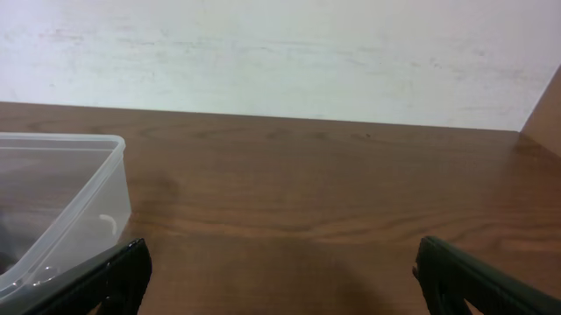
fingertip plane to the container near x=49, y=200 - 22.2 centimeters
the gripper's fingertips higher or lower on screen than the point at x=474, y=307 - Higher
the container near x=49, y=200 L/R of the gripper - Left
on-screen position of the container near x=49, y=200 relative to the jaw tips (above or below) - Above
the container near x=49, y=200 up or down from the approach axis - Down
